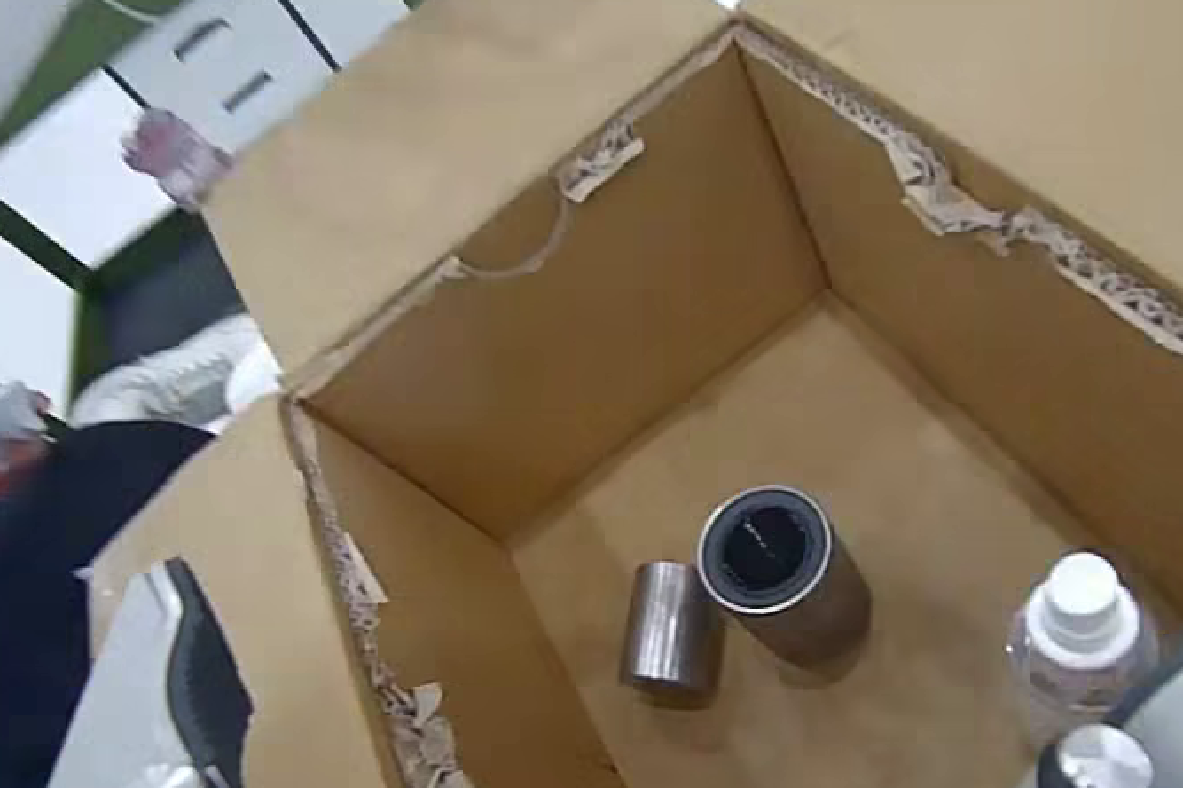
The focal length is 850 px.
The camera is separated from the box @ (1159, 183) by 19.9 centimetres.
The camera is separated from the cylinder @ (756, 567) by 32.7 centimetres.
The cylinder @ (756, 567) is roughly 4.7 centimetres across.
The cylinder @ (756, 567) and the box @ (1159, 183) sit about 18.4 centimetres from each other.
